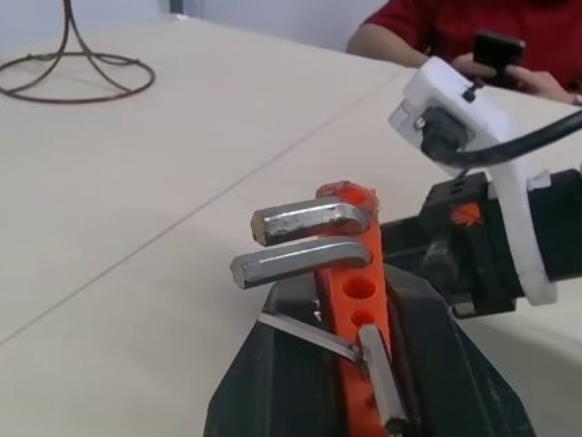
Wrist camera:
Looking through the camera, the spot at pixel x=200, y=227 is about 33.4 centimeters away.
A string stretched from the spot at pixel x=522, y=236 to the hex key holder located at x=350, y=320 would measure 14.9 centimeters.
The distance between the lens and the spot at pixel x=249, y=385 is 6.4 centimeters.
